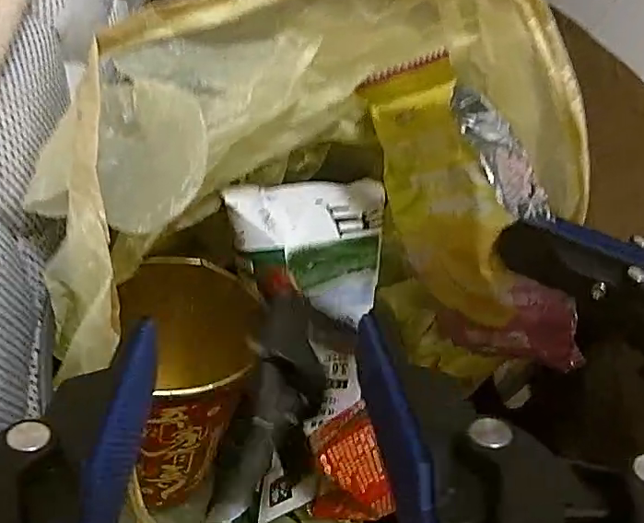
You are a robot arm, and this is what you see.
Question: What is the direct line distance between the spot at x=210, y=348 and the spot at x=198, y=22 in mm? No need to be exact.
Answer: 114mm

Question: What is the direct line distance between the spot at x=5, y=136 and the spot at x=453, y=245 in mm? No need to be exact.
Answer: 150mm

Question: What is the direct line distance between the spot at x=146, y=83 and the spot at x=568, y=359 in mm? No need to be exact.
Answer: 171mm

Question: Which object, the spot at x=198, y=22 or the spot at x=453, y=245, has more distance to the camera?
Answer: The spot at x=453, y=245

Question: how far away is the spot at x=170, y=449 from the camera in this shot
In mm, please. No need to be exact.
Answer: 183mm

Question: Depth estimate for the spot at x=210, y=348, please. In mm, please. No need to be exact.
Answer: 203mm

Question: Where along the depth axis is the spot at x=5, y=136, counting from the camera in mm? No need to be exact.
Answer: 132mm

Question: Is the spot at x=146, y=83 more distant from the camera than 200mm? Answer yes or no.
Answer: No

